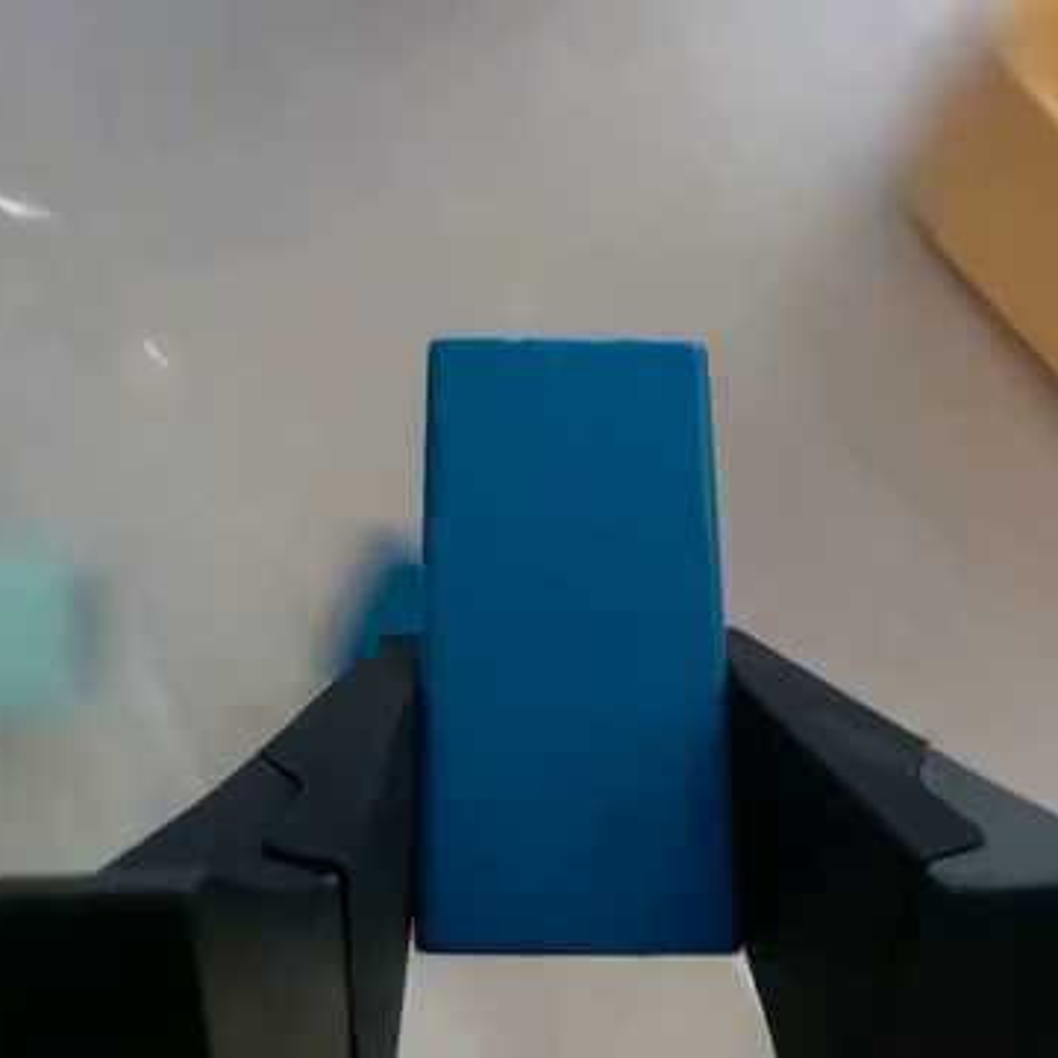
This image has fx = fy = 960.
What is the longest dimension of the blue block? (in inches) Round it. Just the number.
2
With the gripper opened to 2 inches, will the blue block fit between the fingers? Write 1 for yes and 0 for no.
1
